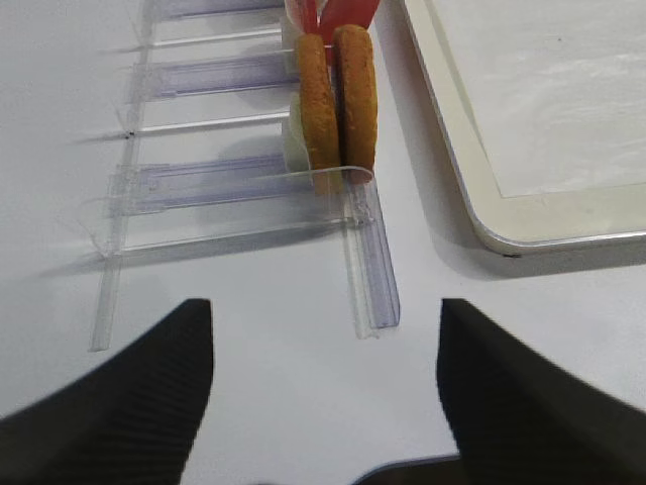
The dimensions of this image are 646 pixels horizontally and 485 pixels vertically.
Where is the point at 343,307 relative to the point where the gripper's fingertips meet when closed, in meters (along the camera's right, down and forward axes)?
(0.011, 0.026, 0.180)

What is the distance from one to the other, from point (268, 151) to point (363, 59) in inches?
5.01

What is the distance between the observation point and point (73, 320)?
0.304m

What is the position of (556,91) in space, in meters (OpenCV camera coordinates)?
(0.182, -0.100, 0.391)

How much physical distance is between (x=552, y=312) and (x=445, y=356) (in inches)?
8.29

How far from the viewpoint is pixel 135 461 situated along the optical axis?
7.5cm

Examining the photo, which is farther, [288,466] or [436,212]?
[436,212]

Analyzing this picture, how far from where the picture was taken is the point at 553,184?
341mm

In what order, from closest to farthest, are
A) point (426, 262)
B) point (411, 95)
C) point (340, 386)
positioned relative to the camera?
point (340, 386)
point (426, 262)
point (411, 95)

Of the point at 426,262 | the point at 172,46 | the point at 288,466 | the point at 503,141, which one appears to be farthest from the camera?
the point at 172,46

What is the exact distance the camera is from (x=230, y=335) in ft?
0.964

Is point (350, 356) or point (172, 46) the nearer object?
point (350, 356)

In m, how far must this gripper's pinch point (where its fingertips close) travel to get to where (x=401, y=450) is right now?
0.166

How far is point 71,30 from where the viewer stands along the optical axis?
470 mm

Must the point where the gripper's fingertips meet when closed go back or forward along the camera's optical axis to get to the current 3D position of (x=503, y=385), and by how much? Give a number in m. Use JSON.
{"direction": "back", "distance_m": 0.038}

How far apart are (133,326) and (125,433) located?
0.811 feet

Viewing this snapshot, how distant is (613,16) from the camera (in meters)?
0.438

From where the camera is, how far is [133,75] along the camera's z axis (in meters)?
0.429

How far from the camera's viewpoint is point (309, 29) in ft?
1.195

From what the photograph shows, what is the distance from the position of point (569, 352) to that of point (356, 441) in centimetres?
12.9

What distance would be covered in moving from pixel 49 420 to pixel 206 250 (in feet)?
0.868

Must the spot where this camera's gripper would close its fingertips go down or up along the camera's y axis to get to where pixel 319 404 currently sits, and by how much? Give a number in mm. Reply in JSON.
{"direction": "down", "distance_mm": 72}

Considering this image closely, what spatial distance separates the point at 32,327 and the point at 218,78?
237mm

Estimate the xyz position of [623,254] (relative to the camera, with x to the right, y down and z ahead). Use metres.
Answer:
(0.187, 0.022, 0.312)

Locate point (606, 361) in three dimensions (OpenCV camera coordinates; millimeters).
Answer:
(156, 78, 276)

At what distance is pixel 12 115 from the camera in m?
0.409

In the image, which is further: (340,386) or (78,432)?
(340,386)
